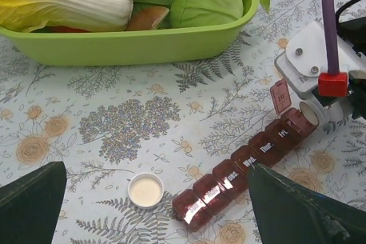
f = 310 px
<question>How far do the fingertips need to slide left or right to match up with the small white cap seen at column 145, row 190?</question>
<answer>Left 0.6 in.</answer>
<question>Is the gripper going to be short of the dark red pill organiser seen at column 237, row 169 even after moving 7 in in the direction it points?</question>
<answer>No.</answer>
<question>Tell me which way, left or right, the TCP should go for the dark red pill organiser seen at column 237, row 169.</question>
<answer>Right.</answer>
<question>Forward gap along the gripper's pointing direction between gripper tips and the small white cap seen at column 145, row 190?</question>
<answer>Around 3.8 in.</answer>
